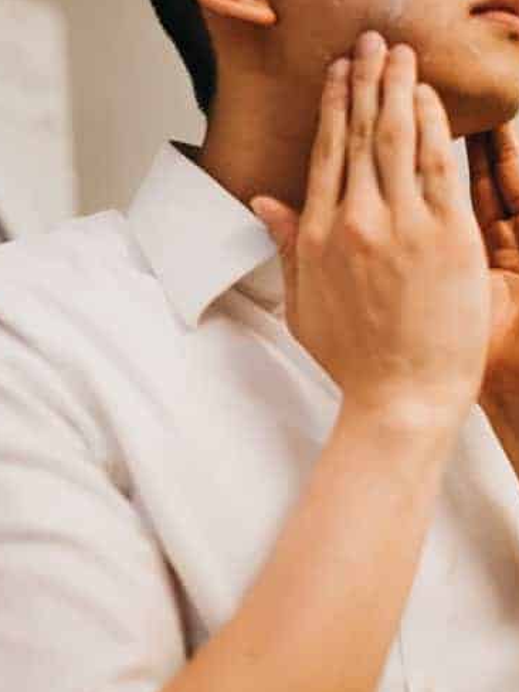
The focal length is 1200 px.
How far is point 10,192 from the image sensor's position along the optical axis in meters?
1.45

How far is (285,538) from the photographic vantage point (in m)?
0.55

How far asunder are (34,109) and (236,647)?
111 cm

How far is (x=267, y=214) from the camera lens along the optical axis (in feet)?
2.32

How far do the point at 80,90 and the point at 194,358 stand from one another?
1325 mm

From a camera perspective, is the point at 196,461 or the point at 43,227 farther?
the point at 43,227

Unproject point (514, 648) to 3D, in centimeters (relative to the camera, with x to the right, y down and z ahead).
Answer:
(16, 19, 72)

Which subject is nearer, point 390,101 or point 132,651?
point 132,651

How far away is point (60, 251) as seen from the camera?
0.76 meters

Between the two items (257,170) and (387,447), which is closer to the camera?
(387,447)

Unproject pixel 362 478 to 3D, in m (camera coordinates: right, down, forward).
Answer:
(0.05, 0.06, 0.57)

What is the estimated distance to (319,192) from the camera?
2.23ft

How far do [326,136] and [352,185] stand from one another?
49mm

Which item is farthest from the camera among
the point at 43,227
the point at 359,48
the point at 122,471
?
the point at 43,227

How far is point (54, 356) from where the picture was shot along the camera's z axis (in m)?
0.64

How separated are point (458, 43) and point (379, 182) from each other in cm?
16

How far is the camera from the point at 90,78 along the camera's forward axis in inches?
76.4

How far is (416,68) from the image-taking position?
2.50 ft

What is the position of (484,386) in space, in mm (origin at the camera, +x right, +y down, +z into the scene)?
(150, 27, 796)

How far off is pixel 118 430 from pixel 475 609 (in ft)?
0.82

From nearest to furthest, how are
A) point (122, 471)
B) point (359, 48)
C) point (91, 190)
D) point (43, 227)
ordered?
1. point (122, 471)
2. point (359, 48)
3. point (43, 227)
4. point (91, 190)

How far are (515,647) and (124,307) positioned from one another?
315 millimetres

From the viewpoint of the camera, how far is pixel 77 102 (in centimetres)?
196
